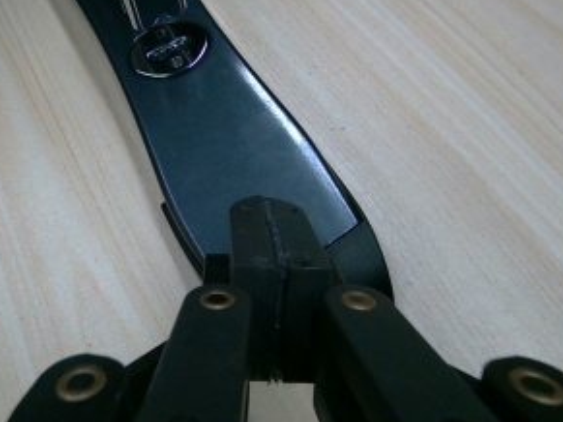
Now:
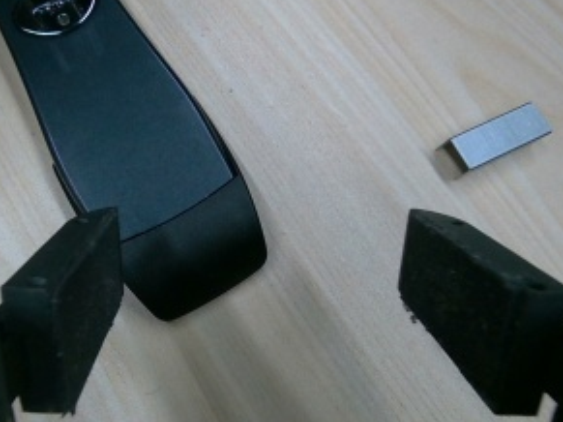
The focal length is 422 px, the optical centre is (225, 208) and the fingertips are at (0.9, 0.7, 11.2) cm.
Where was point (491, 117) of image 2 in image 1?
out of view
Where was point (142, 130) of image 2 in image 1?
[258, 171]
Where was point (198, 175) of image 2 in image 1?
[320, 219]
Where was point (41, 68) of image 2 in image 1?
[154, 109]
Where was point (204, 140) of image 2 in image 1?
[324, 183]
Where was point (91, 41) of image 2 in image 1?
[204, 83]
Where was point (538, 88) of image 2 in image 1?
out of view
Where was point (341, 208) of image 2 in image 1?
[475, 256]
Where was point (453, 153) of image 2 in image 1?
out of view
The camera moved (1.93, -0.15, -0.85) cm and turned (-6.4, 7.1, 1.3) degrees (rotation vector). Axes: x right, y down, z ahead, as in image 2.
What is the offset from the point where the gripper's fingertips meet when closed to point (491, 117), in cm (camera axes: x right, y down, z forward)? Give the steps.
In image 1: out of view, so can't triangulate
Depth ≈ 15.2 cm
Right of the camera = (x - centre x) * depth / focal length = (491 - 225) * 15.2 / 422 = 9.6 cm
Down from the camera = (y - centre y) * depth / focal length = (117 - 208) * 15.2 / 422 = -3.3 cm
Offset = (right, down, depth) - fingertips = (9.6, -3.3, 15.2) - (0.9, 0.7, 11.2) = (8.7, -4.0, 4.0) cm
Between the fingers? no
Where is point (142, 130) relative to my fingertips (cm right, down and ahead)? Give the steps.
In image 1: (258, 171)
Lens distortion: small
With the camera's turn undone = (258, 171) rotated by (6.4, -7.1, -1.3) degrees = (204, 123)
Parallax in x = 204 - 142 = 62 px
Pixels from centre = 204 - 225 = -21 px
Depth = (focal length * move right - pixels from centre * move ahead) / parallax = (422 * 1.93 - (-21) * (-0.85)) / 62 = (814.46 - 17.85) / 62 = 796.61 / 62 = 12.8 cm
Right of the camera = (x - centre x) * depth / focal length = (142 - 225) * 12.8 / 422 = -2.5 cm
Down from the camera = (y - centre y) * depth / focal length = (130 - 208) * 12.8 / 422 = -2.4 cm
Offset = (right, down, depth) - fingertips = (-2.5, -2.4, 12.8) - (0.9, 0.7, 11.2) = (-3.4, -3.1, 1.6) cm
Between the fingers? no
